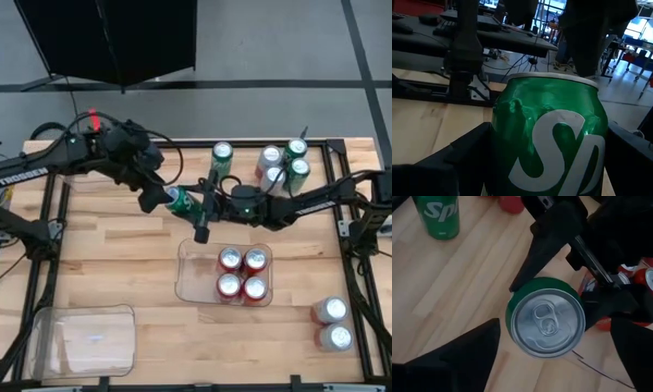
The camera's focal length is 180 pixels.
Is the green soda can at (x=545, y=324) less than 10 mm away from the gripper tips or not? Answer yes or no.
no
